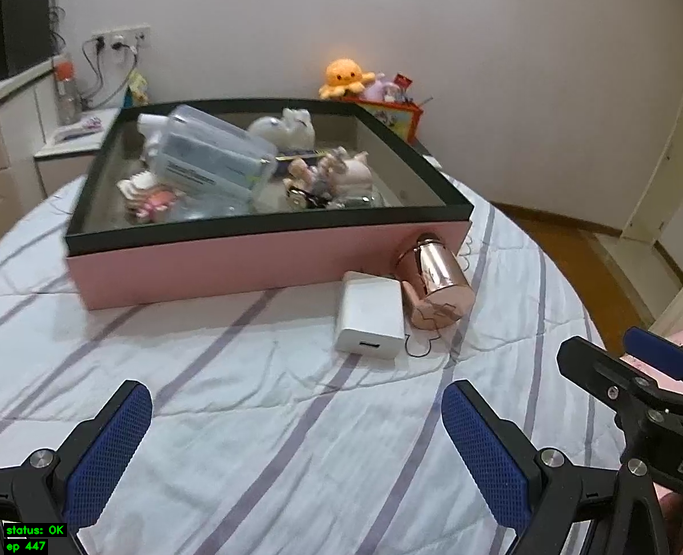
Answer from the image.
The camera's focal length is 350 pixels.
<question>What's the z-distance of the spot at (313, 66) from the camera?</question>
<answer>1.222 m</answer>
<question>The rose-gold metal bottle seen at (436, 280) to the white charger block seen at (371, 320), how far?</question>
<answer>0.050 m</answer>
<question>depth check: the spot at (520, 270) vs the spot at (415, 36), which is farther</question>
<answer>the spot at (415, 36)</answer>
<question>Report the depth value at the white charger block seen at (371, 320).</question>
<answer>0.206 m</answer>
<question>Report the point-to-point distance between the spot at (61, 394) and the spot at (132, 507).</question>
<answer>0.077 m</answer>
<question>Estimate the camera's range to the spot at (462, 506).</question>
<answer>0.148 m</answer>
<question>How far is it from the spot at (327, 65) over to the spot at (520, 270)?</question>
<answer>1.266 m</answer>
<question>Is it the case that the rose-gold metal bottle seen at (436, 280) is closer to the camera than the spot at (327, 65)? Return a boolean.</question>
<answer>true</answer>
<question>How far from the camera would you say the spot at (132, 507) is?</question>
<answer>0.113 m</answer>
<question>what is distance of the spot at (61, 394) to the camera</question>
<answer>0.139 m</answer>
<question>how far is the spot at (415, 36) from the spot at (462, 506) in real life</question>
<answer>1.550 m</answer>
